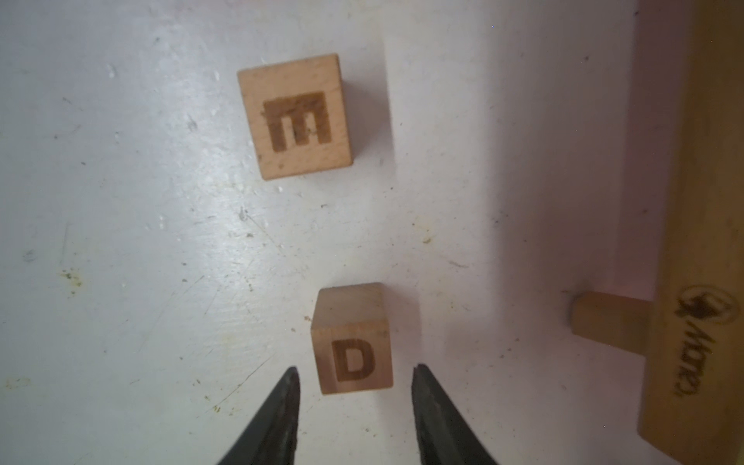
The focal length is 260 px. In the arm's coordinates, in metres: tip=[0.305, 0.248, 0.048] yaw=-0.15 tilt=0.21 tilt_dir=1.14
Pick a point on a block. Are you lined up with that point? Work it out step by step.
Block: pixel (293, 94)
Going straight down, the gripper lands at: (362, 367)
Error right in the image ≈ -0.021 m
Error up in the image ≈ 0.091 m
Image right, in the arm's axes = (cos(yaw), sin(yaw)) = (cos(-0.15), sin(-0.15)) = (0.989, -0.149)
Image up, in the arm's axes = (-sin(yaw), cos(yaw)) = (0.149, 0.989)
Move = error right × image right + error up × image up = -0.021 × (0.989, -0.149) + 0.091 × (0.149, 0.989) = (-0.007, 0.093) m
New position = tip + move = (0.305, 0.248) + (-0.007, 0.093) = (0.298, 0.341) m
Distance to move = √((-0.007)² + 0.093²) = 0.093 m
Lined up (within 0.02 m)? 0.093 ≥ 0.02, so no
